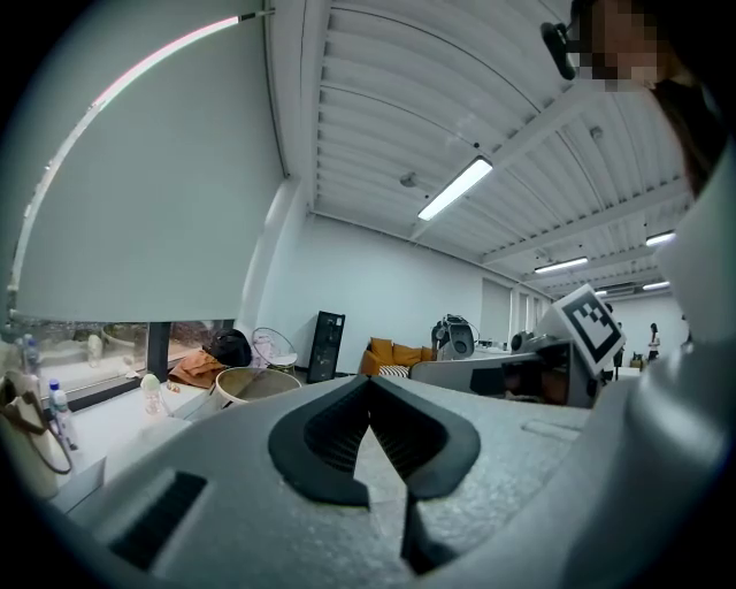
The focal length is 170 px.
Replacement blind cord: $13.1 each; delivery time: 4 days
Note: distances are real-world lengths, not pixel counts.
how far between the point at (478, 310) and the point at (372, 181)
Tell me briefly.
Somewhere around 3.64 metres.
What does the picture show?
It shows a bright indoor workspace seen through a fisheye camera mounted behind a gripper, with furniture and equipment in the background and a person partly visible at the upper right.
What's the straight distance from the point at (323, 157) over to the orange sofa seen at (391, 351)? Tell me briefly.
approx 3.15 metres
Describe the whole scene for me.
This is a wide fisheye view of a large white room, with a gripper's dark jaws in the foreground. On the left, a big blind covers most of a window above a white ledge holding bottles and a bag, while an orange sofa sits by the far wall. On the right there is a tilted black and white square marker, and part of a person with a blurred face appears at the top.
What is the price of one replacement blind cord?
$13.1 each
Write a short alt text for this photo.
Fisheye view over a gripper in a bright white room with a window blind, an orange sofa and ceiling lights.
